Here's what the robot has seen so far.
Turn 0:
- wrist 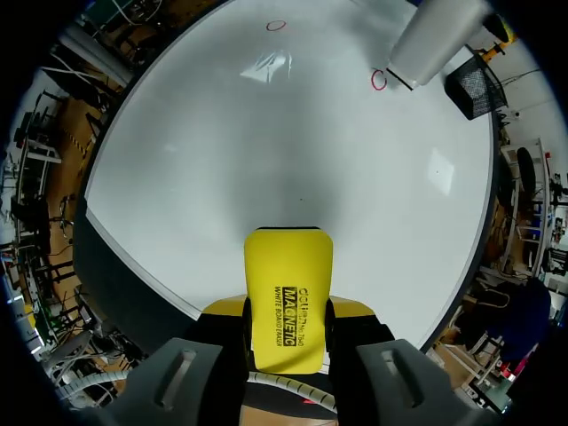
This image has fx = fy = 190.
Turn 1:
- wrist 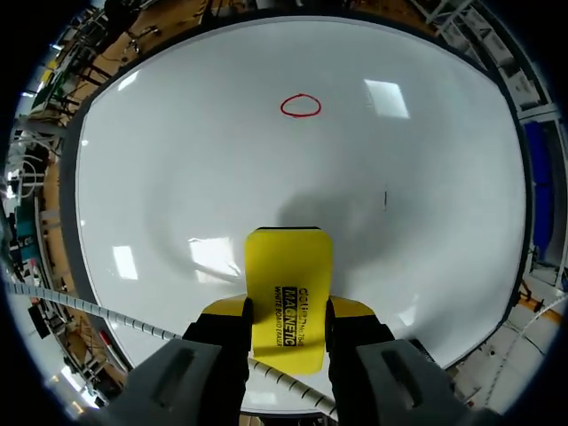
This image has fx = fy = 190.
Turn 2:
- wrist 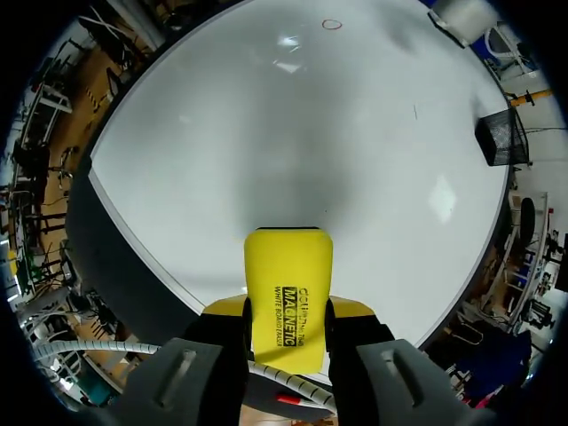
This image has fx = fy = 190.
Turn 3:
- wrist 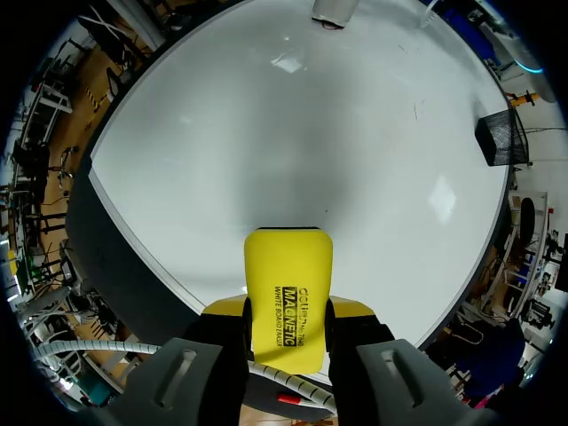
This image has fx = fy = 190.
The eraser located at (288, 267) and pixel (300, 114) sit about 0.140 m from each other.
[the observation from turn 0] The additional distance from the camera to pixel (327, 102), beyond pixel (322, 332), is 0.065 m.
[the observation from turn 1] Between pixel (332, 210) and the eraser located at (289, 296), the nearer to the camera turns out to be the eraser located at (289, 296).
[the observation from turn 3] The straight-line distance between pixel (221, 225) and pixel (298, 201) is 0.075 m.
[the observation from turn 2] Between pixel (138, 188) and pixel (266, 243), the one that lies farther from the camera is pixel (138, 188).
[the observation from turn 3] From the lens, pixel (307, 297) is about 0.099 m away.
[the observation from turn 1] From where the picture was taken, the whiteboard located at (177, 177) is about 0.153 m away.
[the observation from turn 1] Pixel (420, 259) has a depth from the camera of 0.156 m.
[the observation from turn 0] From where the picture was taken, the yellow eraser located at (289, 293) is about 0.103 m away.
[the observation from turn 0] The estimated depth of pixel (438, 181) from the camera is 0.175 m.
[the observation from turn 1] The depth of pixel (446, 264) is 0.156 m.
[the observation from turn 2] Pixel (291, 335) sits 0.098 m from the camera.
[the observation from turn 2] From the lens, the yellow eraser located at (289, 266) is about 0.098 m away.
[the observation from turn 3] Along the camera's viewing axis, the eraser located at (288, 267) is 0.099 m out.
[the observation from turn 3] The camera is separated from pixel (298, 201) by 0.168 m.
